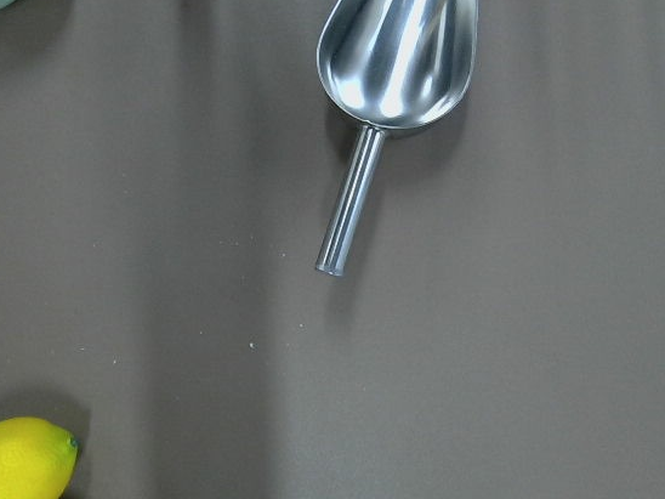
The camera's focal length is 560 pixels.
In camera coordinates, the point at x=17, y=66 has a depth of 40cm.
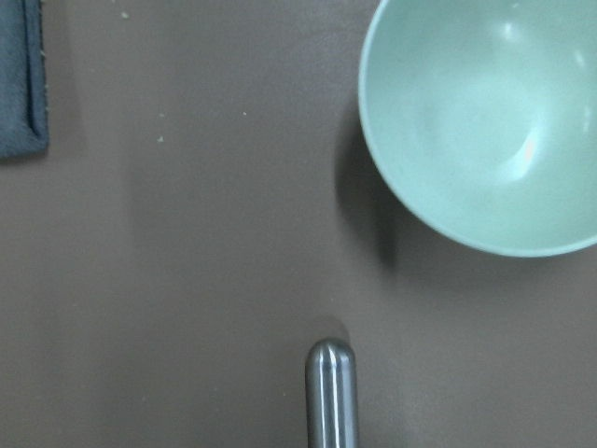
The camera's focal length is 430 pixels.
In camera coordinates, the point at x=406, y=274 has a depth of 23cm.
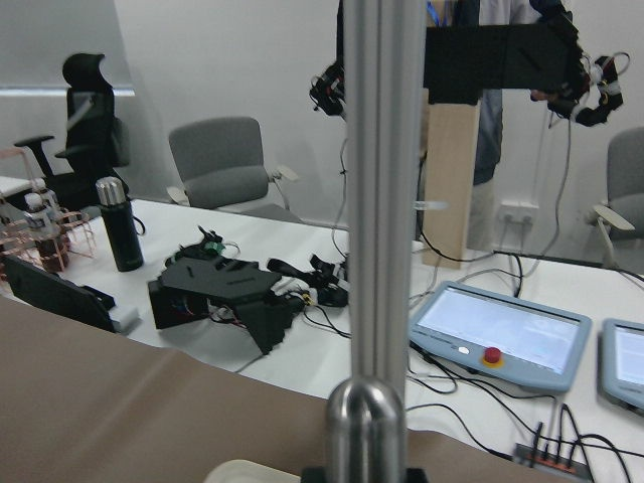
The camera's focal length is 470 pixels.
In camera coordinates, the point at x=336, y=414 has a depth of 13cm.
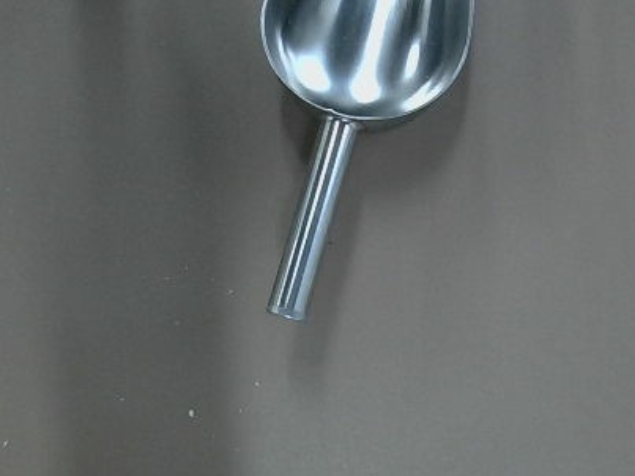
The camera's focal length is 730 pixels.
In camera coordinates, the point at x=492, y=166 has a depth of 38cm.
